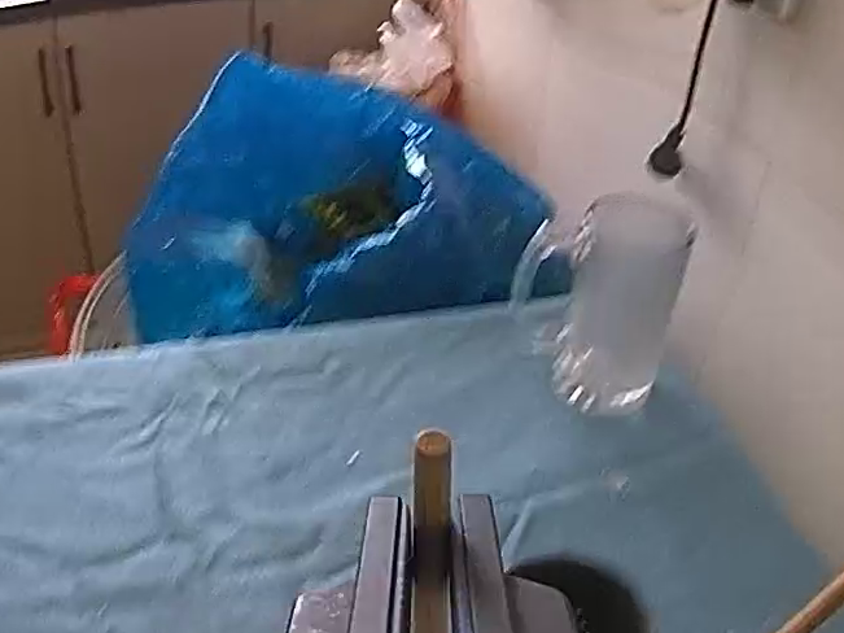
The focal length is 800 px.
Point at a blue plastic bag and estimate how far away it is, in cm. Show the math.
Pixel: (291, 162)
Edge pixels: (144, 205), (502, 163)
Size in pixels = sqrt((502 - 144)^2 + (205 - 163)^2) = 360 px
Actual size ≈ 39.1 cm
Distance = focal length * actual size / size in pixels = 800 * 39.1 / 360 = 86.9 cm
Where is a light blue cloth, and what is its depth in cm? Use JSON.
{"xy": [17, 544], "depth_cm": 45.4}
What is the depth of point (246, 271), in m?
0.842
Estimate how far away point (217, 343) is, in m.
0.628
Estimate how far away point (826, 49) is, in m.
0.564
